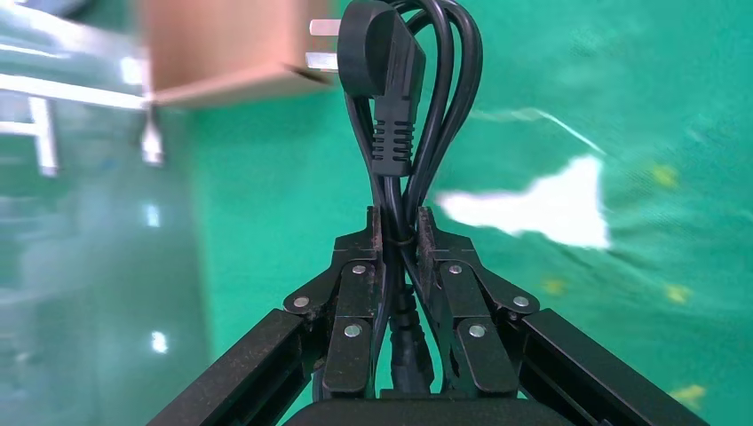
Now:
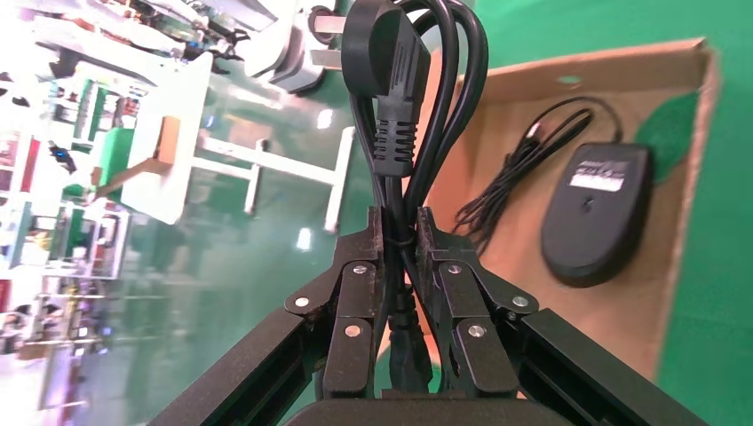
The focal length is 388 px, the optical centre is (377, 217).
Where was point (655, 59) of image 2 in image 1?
out of view
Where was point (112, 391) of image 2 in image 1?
out of view
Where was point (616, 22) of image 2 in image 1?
out of view
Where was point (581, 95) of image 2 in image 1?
out of view
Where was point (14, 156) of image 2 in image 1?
out of view
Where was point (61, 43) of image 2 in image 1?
out of view
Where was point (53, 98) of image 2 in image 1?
out of view
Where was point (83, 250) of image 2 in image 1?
out of view
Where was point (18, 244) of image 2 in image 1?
out of view
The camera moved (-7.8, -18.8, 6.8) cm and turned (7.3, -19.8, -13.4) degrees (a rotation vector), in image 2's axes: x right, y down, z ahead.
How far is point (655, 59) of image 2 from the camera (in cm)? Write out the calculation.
Same point in image 1: out of view, so can't triangulate
Depth ≈ 22.5 cm
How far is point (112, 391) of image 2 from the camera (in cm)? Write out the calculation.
Same point in image 1: out of view, so can't triangulate
Depth ≈ 346.4 cm
